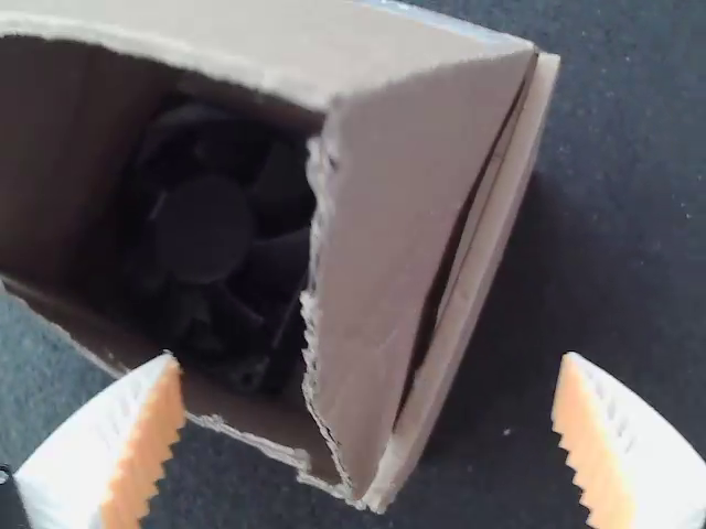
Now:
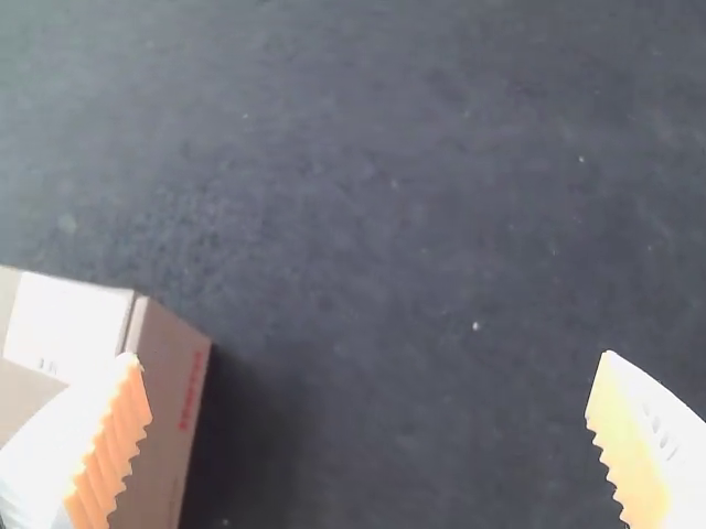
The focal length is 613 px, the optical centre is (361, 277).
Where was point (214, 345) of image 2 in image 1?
[536, 172]
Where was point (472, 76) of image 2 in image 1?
out of view
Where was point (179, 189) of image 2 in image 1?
out of view
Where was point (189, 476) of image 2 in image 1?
[468, 351]
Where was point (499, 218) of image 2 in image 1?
out of view
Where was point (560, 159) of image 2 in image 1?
out of view
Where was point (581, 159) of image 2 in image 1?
out of view
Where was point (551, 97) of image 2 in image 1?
out of view
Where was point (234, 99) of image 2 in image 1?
out of view
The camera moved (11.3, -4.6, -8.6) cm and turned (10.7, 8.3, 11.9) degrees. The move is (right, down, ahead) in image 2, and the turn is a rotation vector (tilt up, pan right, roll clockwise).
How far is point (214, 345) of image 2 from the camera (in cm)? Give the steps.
In image 1: (536, 172)
Lens distortion: too large to triangulate
Estimated depth ~ 33.3 cm
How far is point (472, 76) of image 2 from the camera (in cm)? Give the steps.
In image 1: out of view, so can't triangulate
Estimated depth ~ 37.8 cm
